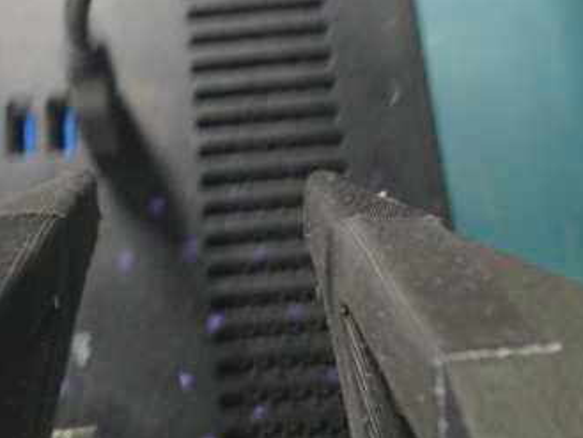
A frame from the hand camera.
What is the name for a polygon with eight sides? An octagon
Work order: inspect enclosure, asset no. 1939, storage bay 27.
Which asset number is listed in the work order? Asset no. 1939
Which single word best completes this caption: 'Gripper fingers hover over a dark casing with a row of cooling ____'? Vents
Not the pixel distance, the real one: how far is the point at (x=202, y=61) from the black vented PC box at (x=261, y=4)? 1.8 cm
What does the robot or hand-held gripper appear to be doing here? It seems to be working near a cable plugged into a black vented device, perhaps to handle the plug.
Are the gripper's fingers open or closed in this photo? The gripper is open, with a wide gap between its two fingers.
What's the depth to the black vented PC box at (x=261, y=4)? 24.1 cm
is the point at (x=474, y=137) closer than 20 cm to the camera no
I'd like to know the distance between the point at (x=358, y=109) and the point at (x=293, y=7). 2.7 cm
